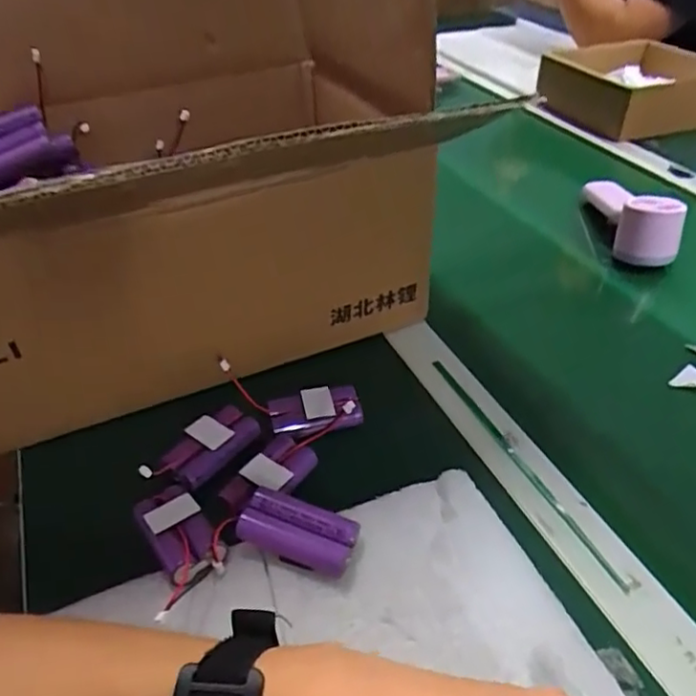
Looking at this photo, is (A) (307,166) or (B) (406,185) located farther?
(B) (406,185)

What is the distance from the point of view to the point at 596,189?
2.397ft

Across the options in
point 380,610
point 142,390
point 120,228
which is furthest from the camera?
point 142,390

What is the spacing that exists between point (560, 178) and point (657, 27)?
30.7 cm

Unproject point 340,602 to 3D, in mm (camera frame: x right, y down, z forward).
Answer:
(-4, 140, 342)

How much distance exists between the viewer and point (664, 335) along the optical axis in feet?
2.208

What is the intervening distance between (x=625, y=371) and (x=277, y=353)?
406 mm

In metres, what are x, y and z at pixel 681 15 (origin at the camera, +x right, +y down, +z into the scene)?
(0.567, -0.565, 1.124)

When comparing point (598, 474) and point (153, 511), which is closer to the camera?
point (153, 511)

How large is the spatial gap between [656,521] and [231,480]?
0.555 metres

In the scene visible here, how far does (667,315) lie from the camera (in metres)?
0.666

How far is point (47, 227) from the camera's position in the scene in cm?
35.6

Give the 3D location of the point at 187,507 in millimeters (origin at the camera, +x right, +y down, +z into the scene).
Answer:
(-96, 95, 371)

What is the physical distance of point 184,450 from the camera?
42.0 cm

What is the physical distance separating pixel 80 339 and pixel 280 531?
187 millimetres

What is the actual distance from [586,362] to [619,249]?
12.5cm

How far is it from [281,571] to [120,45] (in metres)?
0.416

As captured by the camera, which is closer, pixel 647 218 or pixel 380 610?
pixel 380 610

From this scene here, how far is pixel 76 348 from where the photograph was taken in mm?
418

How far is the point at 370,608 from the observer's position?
341 millimetres

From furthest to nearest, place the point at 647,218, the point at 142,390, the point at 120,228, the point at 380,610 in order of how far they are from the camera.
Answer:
the point at 647,218
the point at 142,390
the point at 120,228
the point at 380,610

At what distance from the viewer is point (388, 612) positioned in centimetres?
33.9

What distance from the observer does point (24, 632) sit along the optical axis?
10.89 inches
